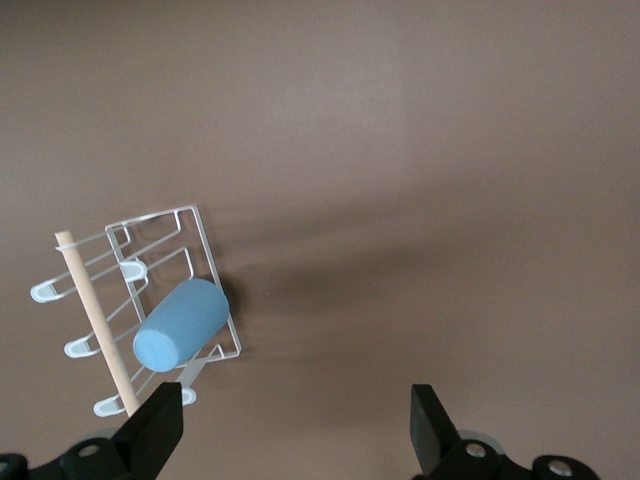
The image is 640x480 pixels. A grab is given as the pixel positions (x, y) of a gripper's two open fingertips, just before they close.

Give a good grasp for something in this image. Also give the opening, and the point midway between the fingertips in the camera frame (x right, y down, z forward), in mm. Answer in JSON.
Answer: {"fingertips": [[137, 313], [207, 346]], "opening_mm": 86, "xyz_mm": [-169, 96, 432]}

